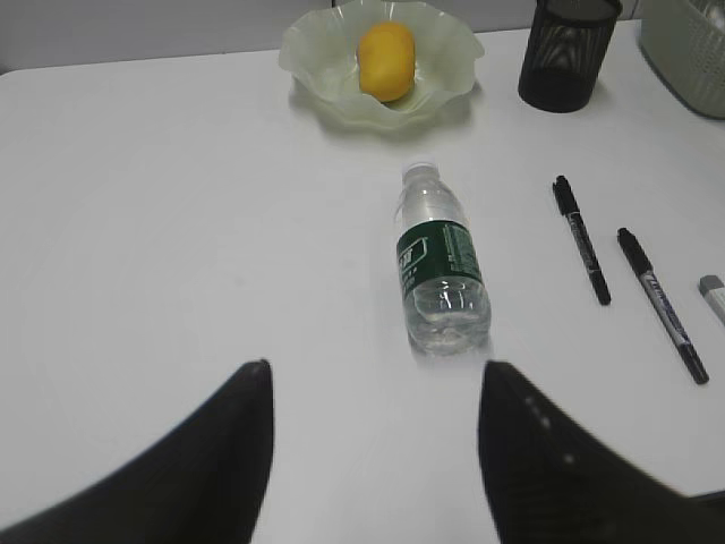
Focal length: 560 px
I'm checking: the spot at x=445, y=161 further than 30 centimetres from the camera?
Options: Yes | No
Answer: Yes
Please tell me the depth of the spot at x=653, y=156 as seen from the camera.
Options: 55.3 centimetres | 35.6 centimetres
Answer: 55.3 centimetres
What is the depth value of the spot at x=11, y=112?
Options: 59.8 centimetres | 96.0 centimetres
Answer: 59.8 centimetres
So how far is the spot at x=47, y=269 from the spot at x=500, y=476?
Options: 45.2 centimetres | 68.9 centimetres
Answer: 45.2 centimetres
